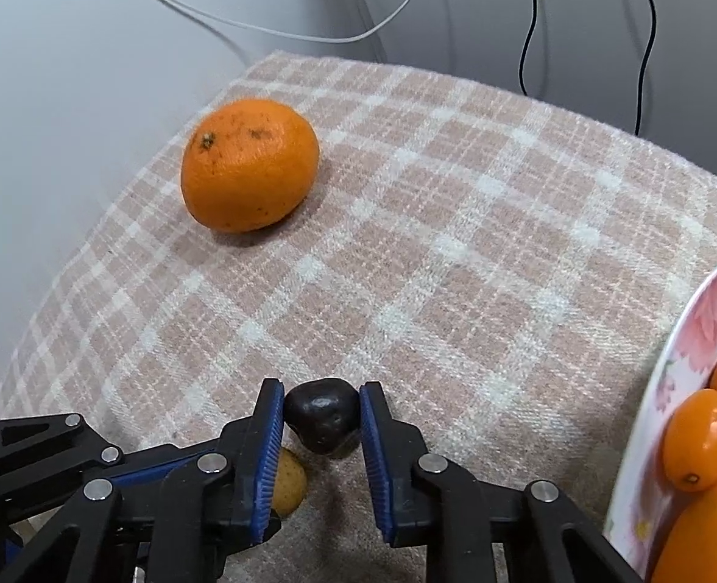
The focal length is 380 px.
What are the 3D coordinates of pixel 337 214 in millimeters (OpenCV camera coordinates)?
(-10, -37, 179)

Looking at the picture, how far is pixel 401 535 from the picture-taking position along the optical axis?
6.6 cm

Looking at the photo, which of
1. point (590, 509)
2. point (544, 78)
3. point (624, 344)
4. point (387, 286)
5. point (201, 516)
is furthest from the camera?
point (544, 78)

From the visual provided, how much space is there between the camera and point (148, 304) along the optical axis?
18.8cm

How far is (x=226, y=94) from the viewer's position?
28.0 cm

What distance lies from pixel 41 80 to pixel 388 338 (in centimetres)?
29.7

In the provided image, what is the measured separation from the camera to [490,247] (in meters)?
0.148

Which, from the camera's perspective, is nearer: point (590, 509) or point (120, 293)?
point (590, 509)

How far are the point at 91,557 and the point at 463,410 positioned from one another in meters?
0.116

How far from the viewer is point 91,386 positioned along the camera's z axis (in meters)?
0.171

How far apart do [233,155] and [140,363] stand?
11.6cm

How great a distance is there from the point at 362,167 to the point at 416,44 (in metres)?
0.320

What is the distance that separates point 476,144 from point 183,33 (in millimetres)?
263

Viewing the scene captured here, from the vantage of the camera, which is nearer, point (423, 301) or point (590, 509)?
point (590, 509)

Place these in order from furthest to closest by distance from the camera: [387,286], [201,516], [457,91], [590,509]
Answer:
1. [457,91]
2. [387,286]
3. [590,509]
4. [201,516]

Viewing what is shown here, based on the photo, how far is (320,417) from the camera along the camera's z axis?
11.6 centimetres

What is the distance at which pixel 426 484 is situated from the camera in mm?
74

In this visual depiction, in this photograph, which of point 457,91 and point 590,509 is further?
point 457,91

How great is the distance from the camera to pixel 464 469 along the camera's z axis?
3.06 inches

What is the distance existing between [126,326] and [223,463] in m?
0.151

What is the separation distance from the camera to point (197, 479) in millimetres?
68

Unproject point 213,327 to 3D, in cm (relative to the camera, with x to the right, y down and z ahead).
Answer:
(-6.8, 1.7, 16.8)

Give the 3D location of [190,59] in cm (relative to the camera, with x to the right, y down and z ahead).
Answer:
(-14.1, -20.7, 26.1)
